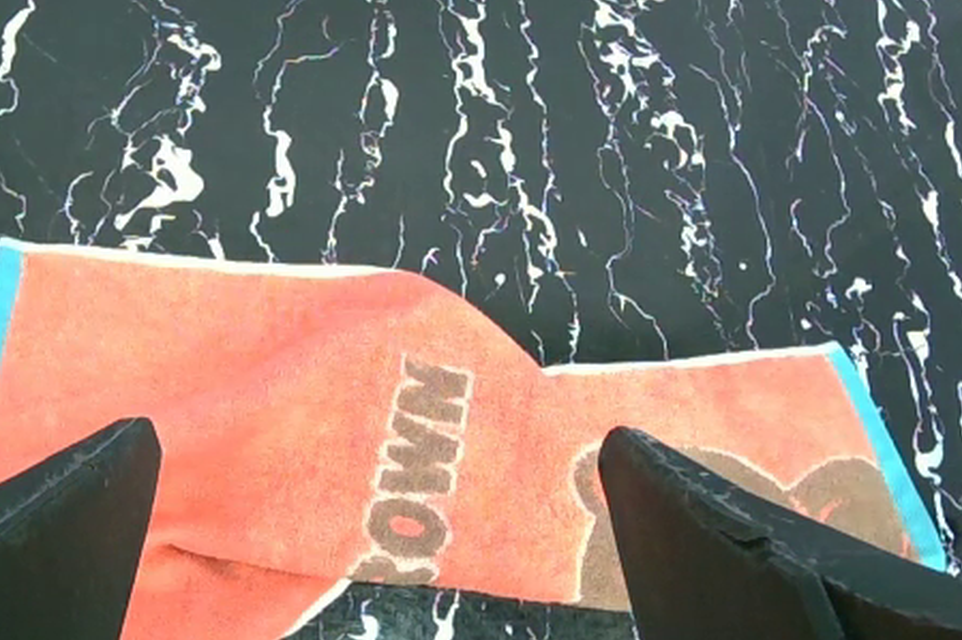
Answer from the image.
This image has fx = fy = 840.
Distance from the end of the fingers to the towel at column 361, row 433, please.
8.8 inches
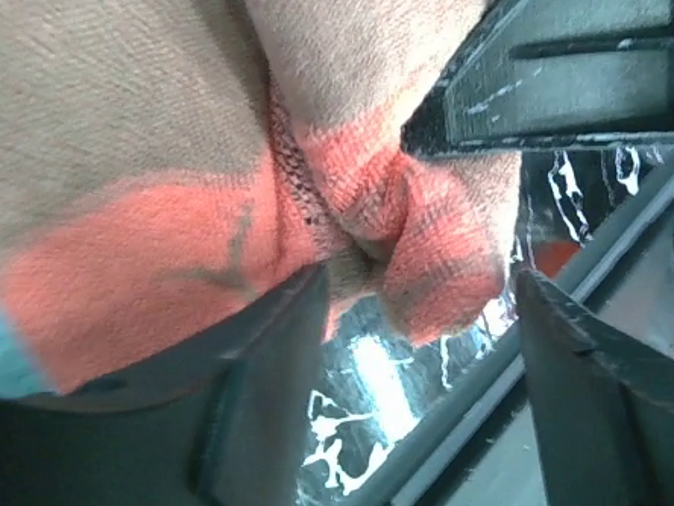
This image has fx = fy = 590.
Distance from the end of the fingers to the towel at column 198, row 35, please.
3.2 inches
